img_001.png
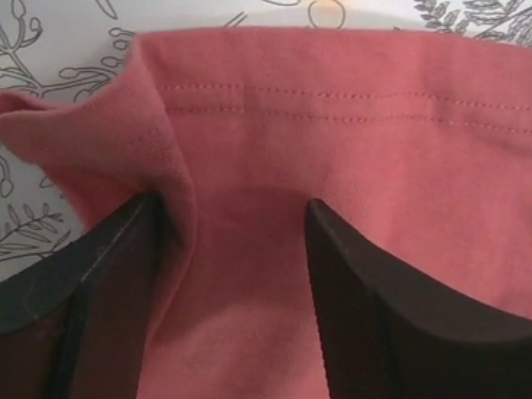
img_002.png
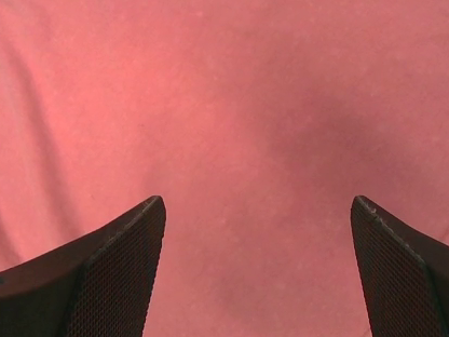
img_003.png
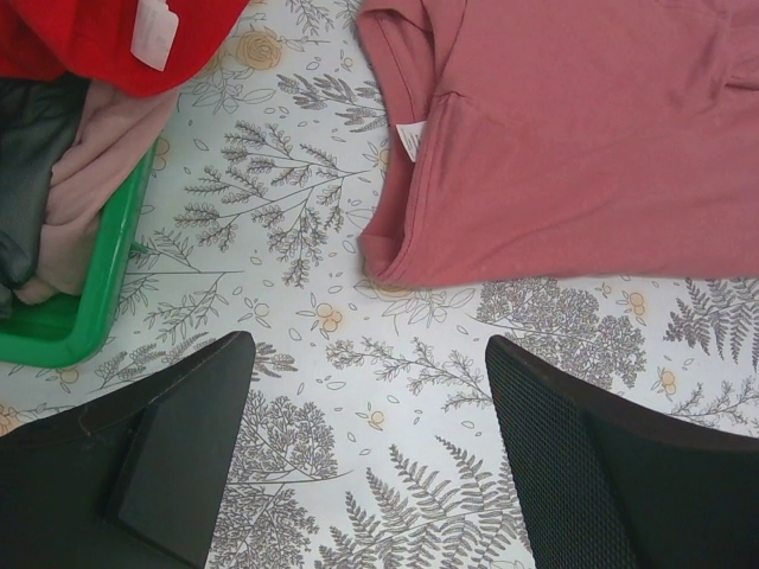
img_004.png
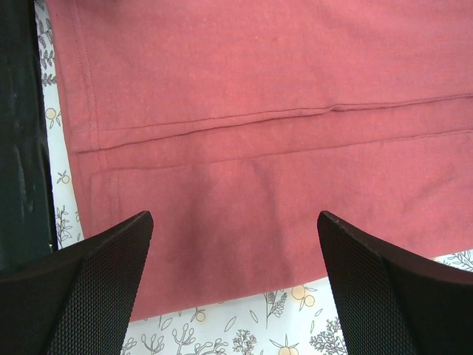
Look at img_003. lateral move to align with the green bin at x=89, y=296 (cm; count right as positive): -12.1
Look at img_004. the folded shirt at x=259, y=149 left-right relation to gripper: right
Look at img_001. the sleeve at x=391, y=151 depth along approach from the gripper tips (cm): 1.5
